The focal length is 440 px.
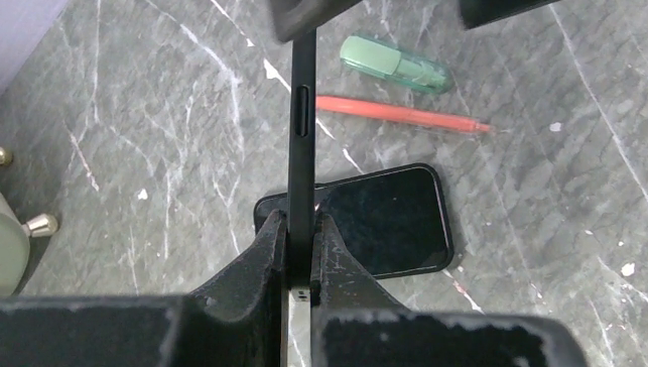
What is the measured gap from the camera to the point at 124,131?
44.7cm

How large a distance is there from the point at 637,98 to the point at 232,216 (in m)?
0.307

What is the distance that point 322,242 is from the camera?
11.1cm

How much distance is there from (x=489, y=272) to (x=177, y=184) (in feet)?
0.922

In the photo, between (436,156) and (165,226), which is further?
(165,226)

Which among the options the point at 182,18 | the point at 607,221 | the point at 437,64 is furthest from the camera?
the point at 182,18

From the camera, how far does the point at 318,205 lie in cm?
33.2

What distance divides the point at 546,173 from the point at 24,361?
0.980ft

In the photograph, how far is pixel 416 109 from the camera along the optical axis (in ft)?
1.022

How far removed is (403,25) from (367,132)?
8.7 centimetres

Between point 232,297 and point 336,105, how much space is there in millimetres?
273

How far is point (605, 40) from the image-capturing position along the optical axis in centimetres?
27.1

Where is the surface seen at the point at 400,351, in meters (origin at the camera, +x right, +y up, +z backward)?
(0.006, -0.012, -0.033)

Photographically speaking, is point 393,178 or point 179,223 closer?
point 393,178

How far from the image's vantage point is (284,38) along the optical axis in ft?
0.334

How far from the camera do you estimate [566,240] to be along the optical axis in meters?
0.272

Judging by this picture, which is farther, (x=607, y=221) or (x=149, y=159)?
(x=149, y=159)

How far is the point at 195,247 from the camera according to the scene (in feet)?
1.295

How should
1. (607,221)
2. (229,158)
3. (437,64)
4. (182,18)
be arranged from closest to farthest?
(607,221)
(437,64)
(229,158)
(182,18)

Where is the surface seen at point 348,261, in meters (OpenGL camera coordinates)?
(0.005, -0.017, -0.098)

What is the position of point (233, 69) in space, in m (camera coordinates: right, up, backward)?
(-0.083, 0.105, -0.394)

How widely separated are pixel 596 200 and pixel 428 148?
10.9 centimetres

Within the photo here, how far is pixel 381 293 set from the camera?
81 mm
